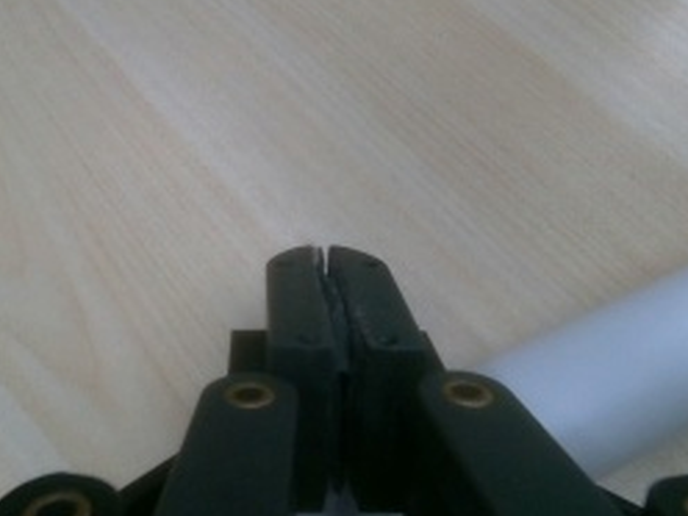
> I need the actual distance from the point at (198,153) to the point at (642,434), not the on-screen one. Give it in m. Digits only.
0.100
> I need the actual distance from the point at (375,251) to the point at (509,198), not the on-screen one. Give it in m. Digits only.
0.033
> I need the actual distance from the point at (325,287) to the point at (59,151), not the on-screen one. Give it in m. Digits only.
0.079
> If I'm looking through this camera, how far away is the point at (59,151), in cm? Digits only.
13.2
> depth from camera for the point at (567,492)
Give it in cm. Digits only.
5.8
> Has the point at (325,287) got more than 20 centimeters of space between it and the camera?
no
